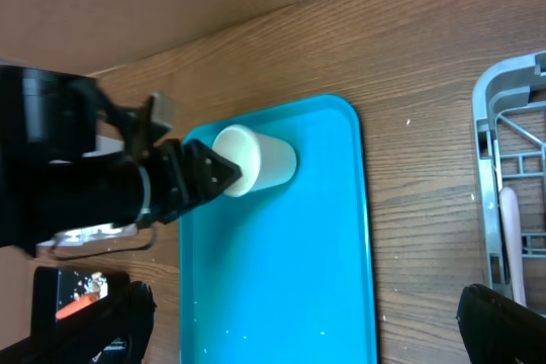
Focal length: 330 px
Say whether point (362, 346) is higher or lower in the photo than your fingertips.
lower
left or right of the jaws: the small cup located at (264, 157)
left
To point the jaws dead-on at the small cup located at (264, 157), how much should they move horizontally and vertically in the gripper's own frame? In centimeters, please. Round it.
left by 5 centimeters, down by 5 centimeters
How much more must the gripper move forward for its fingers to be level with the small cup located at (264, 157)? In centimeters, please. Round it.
~26 centimeters
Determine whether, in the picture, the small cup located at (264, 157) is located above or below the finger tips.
above
